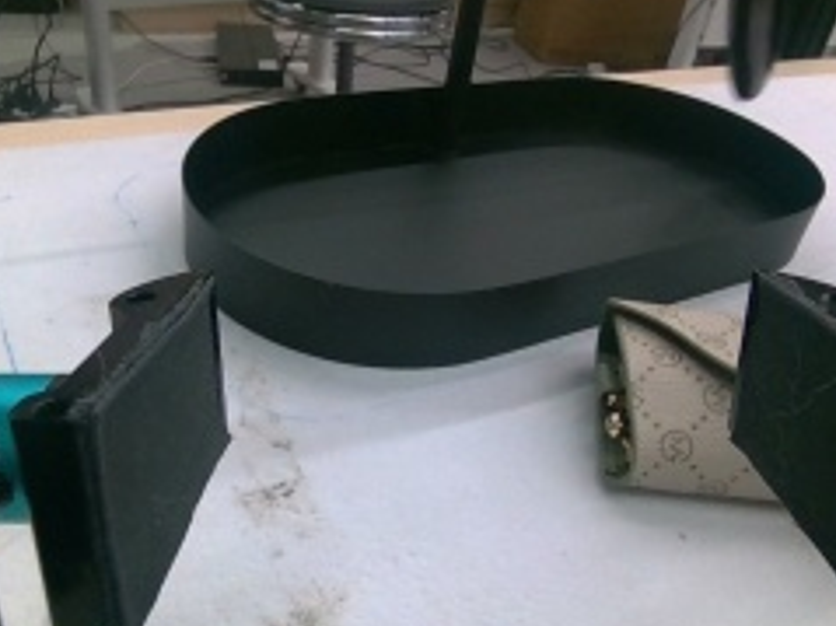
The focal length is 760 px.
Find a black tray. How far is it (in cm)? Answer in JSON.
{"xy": [411, 246], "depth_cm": 31.4}
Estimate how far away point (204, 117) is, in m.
0.398
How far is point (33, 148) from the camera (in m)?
0.345
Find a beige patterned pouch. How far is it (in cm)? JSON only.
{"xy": [666, 347], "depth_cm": 23.1}
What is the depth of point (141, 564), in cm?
7.7
